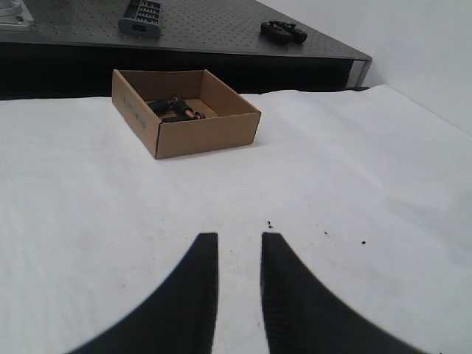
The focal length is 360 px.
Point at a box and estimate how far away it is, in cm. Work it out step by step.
Location: (230, 125)
Edges: (121, 114), (260, 114)
Size in pixels = 260 − 121 = 139 px
Real size ≈ 18.4 cm
Distance = focal length × real size ÷ size in pixels = 360 × 18.4 ÷ 139 = 47.7 cm
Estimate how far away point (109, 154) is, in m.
0.413
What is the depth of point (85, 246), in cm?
30.0
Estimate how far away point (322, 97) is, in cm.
73.1
